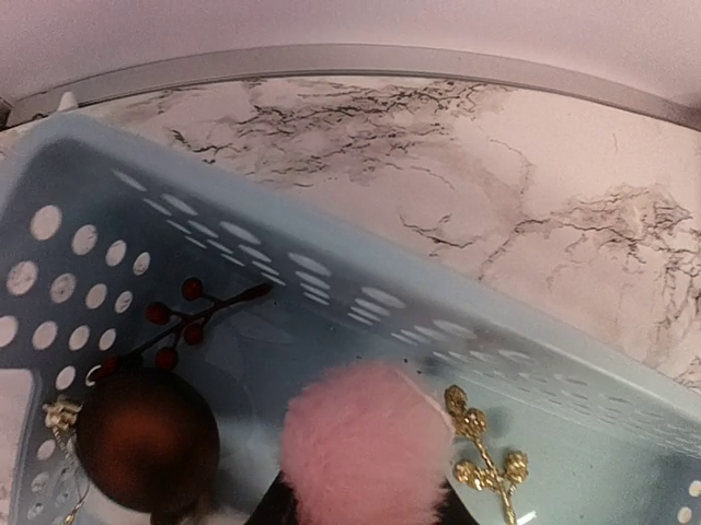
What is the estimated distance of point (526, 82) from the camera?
17.1 centimetres

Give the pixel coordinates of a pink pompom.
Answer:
(367, 442)

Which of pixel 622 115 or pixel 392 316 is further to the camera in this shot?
pixel 622 115

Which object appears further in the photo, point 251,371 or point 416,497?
point 251,371

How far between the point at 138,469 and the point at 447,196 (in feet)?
0.492

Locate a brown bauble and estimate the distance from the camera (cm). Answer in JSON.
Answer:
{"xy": [148, 438], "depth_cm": 8.7}

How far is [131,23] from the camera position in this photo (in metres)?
0.139

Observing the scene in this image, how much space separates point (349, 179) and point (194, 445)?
0.114 m

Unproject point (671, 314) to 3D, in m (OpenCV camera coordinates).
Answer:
(0.168, 0.024, 0.147)

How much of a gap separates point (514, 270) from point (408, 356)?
0.191 feet

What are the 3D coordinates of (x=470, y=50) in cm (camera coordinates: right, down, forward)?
(6.3, -12.2, 17.5)

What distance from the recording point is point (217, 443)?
0.107m

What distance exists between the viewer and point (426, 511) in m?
0.062

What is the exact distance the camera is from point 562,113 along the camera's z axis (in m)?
0.163

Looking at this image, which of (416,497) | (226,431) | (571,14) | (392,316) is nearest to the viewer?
(416,497)

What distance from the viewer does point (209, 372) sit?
0.126 metres

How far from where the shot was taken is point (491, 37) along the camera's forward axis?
0.169 metres

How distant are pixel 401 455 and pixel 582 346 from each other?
45 millimetres

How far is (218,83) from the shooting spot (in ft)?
0.506
